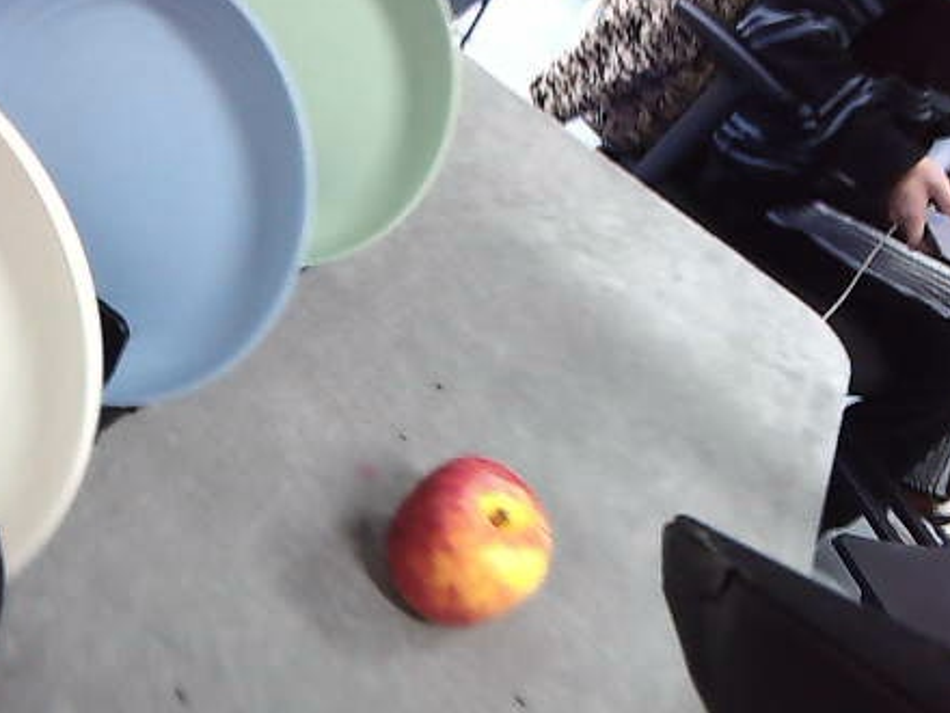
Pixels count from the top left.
- Are my fingertips within 20 centimetres of the red-and-yellow apple near (471,543)?
= Nope.
- Aligning with the blue plate near (143,85). Lateral correction? Vertical correction (cm)?
= 8.5 left, 3.2 up
- How much more must the gripper move forward for its fingers to be level with the blue plate near (143,85) (cm)? Digits only.
= 33.6
